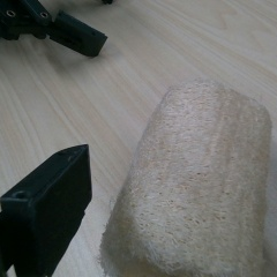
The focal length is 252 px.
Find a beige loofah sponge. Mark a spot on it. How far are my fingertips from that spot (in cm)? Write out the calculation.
Where the fingertips would meet: at (188, 152), depth: about 11.2 cm
Beige loofah sponge: at (202, 173), depth: about 9.0 cm
Forward = object depth - fingertip depth = 9.0 - 11.2 = -2.2 cm
Right of the fingertips: about 0.3 cm
Down from the fingertips: about 0.6 cm
Straight-line distance = sqrt(forward^2 + right^2 + down^2) = sqrt((-2.2)^2 + 0.3^2 + 0.6^2) = 2.3 cm
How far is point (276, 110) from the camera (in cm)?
16.8
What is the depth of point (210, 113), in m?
0.100
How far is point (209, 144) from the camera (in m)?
0.095
